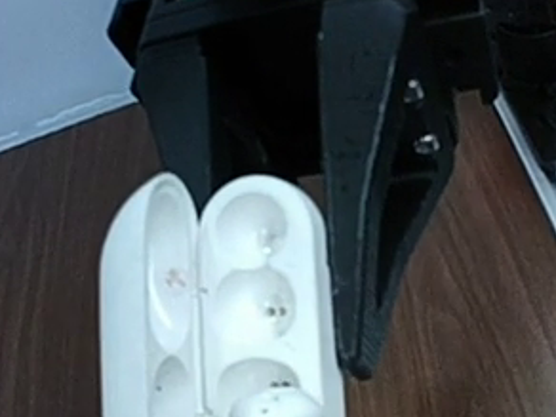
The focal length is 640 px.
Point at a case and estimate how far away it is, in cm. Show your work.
Pixel: (216, 301)
Opposite edges: (101, 358), (336, 358)
Span in the image = 336 - 101 = 235 px
Actual span ≈ 4.3 cm
Depth = focal length * actual span / span in the image = 640 * 4.3 / 235 = 11.7 cm
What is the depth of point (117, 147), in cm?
63.2
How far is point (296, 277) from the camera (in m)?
0.116
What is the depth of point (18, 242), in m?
0.581
